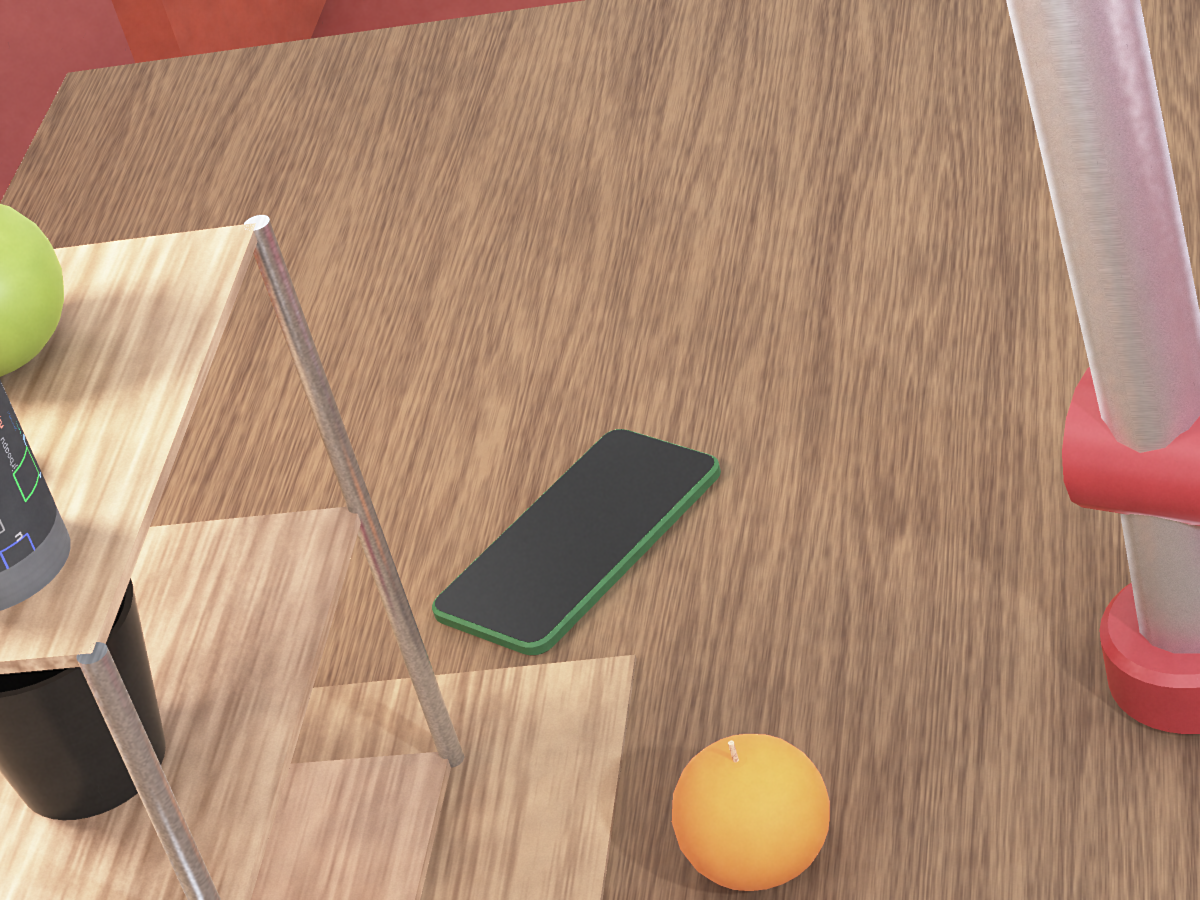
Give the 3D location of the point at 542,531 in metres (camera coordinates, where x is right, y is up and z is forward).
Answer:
(-0.029, -0.040, 1.454)

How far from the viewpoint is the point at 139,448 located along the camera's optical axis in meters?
1.062

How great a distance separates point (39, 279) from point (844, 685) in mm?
431

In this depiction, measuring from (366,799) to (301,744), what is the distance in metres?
0.063

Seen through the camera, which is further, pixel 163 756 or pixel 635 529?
pixel 635 529

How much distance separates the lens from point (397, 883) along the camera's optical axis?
4.208 feet

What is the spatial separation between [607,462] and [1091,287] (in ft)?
1.353

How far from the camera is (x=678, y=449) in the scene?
148.1 cm

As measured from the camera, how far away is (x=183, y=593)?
123.5 centimetres

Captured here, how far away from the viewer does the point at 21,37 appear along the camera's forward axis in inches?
144.77

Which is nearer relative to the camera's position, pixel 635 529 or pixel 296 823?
pixel 296 823

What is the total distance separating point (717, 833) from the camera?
1.205 m

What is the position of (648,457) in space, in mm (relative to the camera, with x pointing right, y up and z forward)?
(25, -4, 1481)

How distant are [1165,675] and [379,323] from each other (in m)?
0.576

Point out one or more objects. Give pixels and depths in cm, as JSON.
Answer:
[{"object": "phone", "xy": [575, 541], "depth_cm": 144.2}]

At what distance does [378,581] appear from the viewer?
1.275m

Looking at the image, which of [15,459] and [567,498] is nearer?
[15,459]

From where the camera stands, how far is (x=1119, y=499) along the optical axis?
119.3 cm
